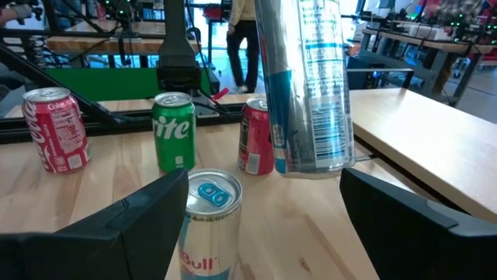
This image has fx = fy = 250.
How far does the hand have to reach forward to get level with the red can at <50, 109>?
23.6 cm
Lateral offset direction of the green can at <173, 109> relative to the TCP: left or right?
left
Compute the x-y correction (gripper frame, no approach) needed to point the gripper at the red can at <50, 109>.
left: 27.9 cm, down: 2.6 cm
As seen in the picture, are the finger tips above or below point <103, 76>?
below
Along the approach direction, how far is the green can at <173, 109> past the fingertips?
25.3 cm
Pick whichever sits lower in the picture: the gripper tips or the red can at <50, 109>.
the gripper tips
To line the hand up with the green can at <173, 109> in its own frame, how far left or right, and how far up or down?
left: 11.7 cm, down: 3.1 cm
